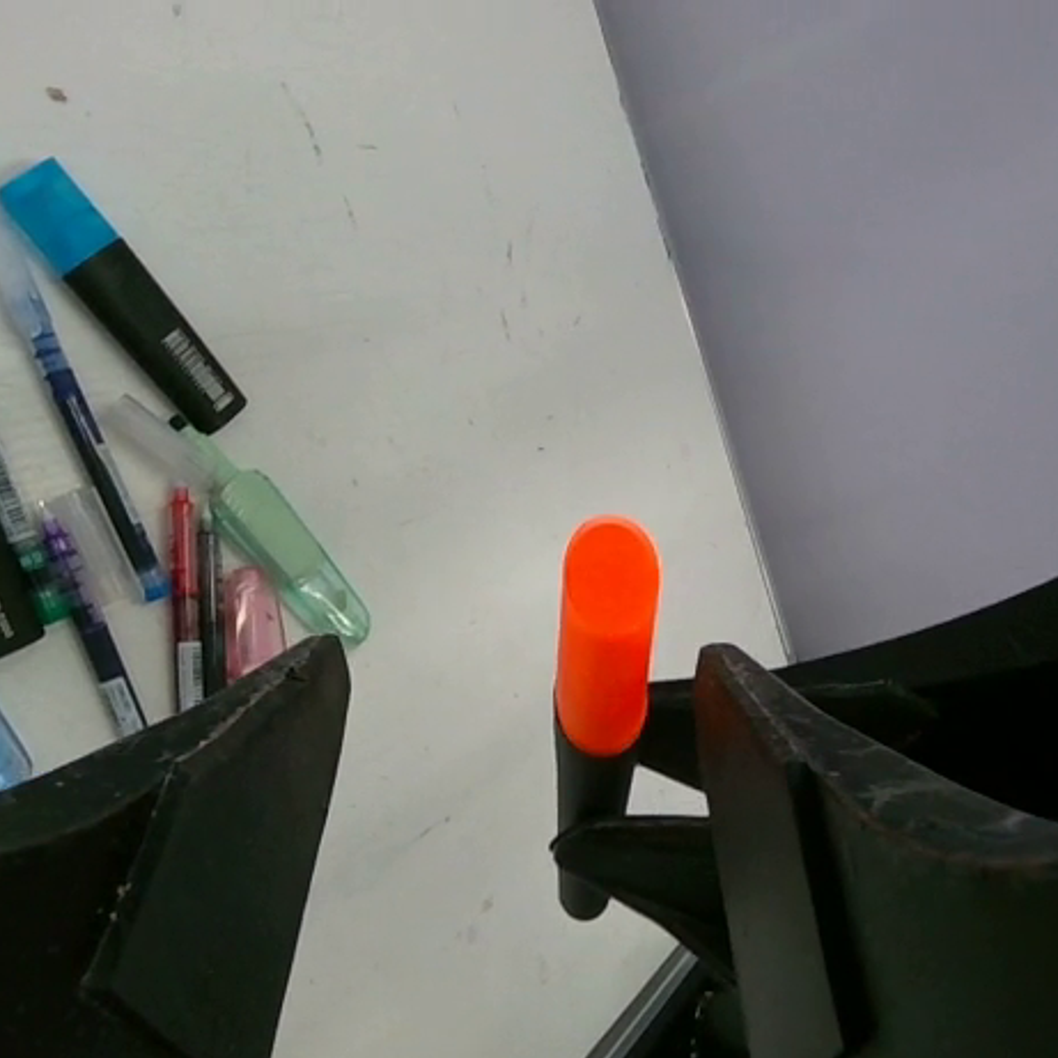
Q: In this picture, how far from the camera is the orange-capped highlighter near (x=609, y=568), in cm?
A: ~14.7 centimeters
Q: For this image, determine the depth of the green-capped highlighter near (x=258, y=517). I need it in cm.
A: ~34.9 centimeters
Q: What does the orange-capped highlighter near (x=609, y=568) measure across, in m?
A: ~0.015 meters
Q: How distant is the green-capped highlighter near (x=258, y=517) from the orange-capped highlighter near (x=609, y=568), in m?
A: ~0.237 meters
